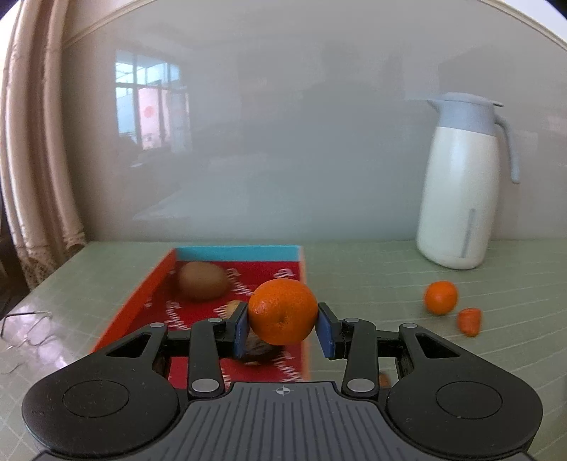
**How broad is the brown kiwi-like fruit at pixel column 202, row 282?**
4.5 cm or so.

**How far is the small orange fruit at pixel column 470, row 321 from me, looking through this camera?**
Depth: 23.1 cm.

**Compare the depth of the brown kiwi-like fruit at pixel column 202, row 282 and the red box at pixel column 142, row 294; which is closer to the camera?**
It looks like the red box is nearer.

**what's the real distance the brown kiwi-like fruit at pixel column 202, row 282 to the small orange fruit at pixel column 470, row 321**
Around 30.6 cm.

